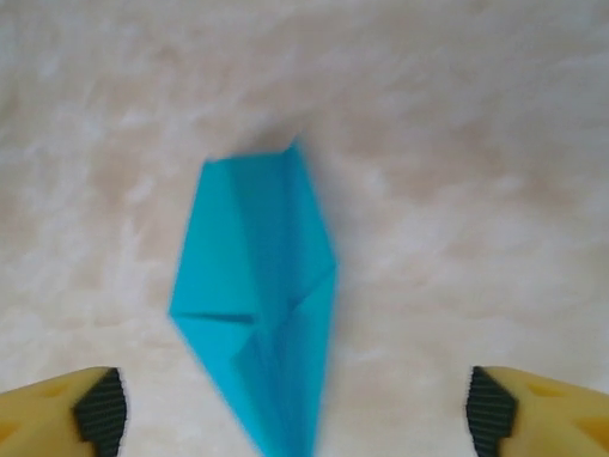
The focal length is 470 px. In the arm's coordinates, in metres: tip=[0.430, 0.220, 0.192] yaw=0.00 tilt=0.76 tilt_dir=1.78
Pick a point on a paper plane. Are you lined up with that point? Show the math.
Paper plane: at (257, 303)
Spot straight below the gripper: (356, 364)
Gap right in the image: about -0.055 m
Gap up in the image: about 0.035 m
Image right, in the arm's axes = (cos(yaw), sin(yaw)) = (cos(0.00), sin(0.00)) = (1.000, 0.000)
Image up, in the arm's axes = (-sin(yaw), cos(yaw)) = (0.000, 1.000)
Move = gap right * image right + gap up * image up = -0.055 * (1.000, 0.000) + 0.035 * (0.000, 1.000) = (-0.055, 0.035) m
Goal = tip + move = (0.430, 0.220) + (-0.055, 0.035) = (0.375, 0.255) m
Length of the move = sqrt((-0.055)^2 + 0.035^2) = 0.065 m
Lined up (within 0.02 m)? 0.065 >= 0.02, so no
